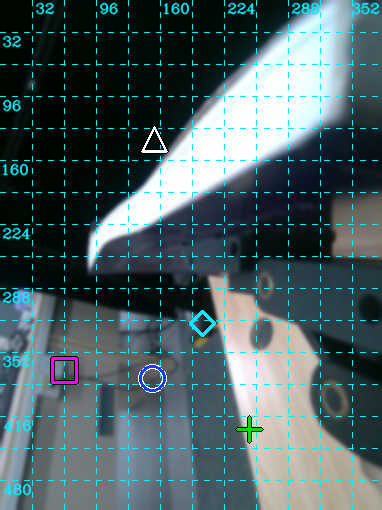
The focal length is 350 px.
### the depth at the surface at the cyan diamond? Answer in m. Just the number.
1.72

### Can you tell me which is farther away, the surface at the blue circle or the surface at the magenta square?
surface at the blue circle

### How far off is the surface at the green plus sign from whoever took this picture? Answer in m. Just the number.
0.48

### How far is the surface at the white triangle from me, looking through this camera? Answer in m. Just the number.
1.30

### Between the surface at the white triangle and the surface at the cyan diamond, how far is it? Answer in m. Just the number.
0.91

